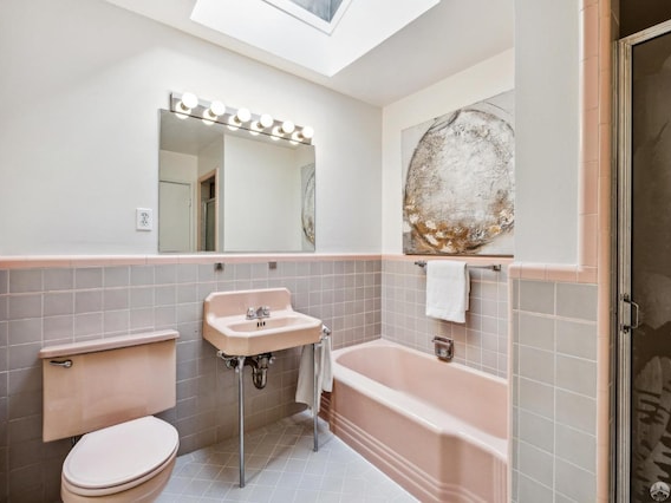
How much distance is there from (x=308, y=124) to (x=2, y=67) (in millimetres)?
1554

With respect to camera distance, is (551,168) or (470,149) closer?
(551,168)

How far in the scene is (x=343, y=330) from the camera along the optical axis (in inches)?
102

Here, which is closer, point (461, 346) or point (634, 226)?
point (634, 226)

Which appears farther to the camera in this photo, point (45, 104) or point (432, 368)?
point (432, 368)

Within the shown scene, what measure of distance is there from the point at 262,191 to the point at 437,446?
181 centimetres

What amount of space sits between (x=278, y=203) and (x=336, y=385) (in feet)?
4.24

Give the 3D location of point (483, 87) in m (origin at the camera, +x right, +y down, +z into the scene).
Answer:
(0.97, -1.07, 2.09)

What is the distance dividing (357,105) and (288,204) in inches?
41.5

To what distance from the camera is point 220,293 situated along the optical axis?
2038mm

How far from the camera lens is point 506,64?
6.45 ft

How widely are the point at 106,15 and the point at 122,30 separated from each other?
8 cm

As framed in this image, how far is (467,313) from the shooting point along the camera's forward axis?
2193 mm

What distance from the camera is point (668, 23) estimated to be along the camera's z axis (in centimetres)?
90

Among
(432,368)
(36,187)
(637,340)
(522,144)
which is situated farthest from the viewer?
(432,368)

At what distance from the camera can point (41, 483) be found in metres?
1.60

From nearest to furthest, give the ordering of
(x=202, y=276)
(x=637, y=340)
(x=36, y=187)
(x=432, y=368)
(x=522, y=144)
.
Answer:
(x=637, y=340)
(x=522, y=144)
(x=36, y=187)
(x=202, y=276)
(x=432, y=368)

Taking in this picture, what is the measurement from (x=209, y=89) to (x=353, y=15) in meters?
1.02

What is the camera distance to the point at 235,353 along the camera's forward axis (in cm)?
165

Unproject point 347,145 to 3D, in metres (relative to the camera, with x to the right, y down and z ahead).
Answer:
(0.11, -0.85, 2.62)

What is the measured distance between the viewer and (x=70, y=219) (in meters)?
1.66

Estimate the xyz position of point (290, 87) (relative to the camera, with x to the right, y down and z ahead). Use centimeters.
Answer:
(-31, -114, 231)

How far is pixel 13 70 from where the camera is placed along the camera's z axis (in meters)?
1.54
